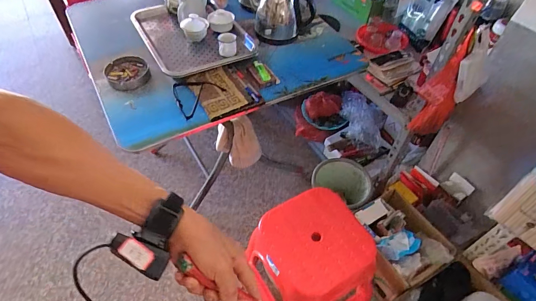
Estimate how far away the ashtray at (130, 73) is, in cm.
93.2
